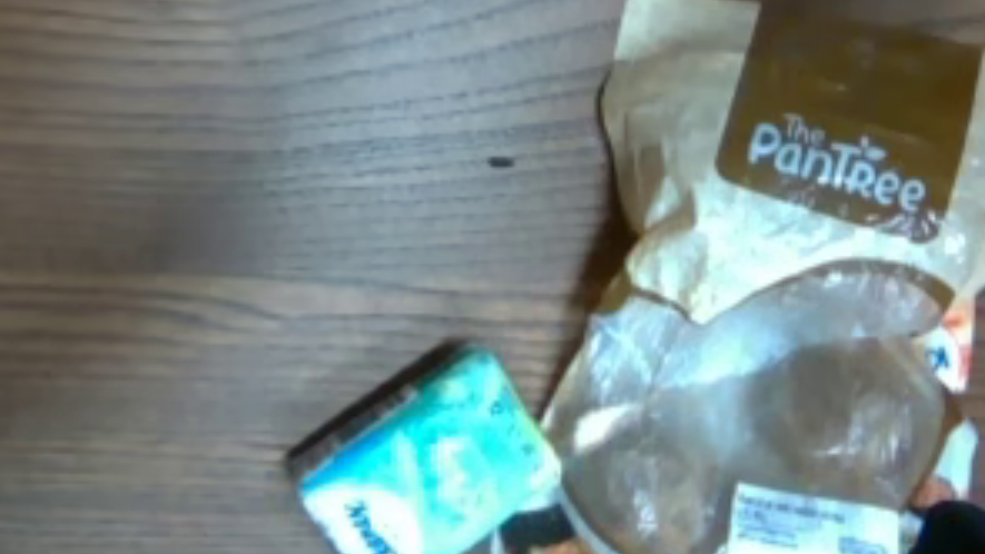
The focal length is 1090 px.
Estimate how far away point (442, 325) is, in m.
0.370
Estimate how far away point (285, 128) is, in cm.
35.7
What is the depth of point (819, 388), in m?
0.344
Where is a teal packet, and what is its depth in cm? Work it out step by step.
Pixel: (432, 458)
Edges: (328, 539), (519, 399)
Apparent size = sqrt((519 - 328)^2 + (539 - 399)^2) = 237 px
Actual size ≈ 7.4 cm
Depth = focal length * actual size / apparent size = 1090 * 7.4 / 237 = 34.0 cm
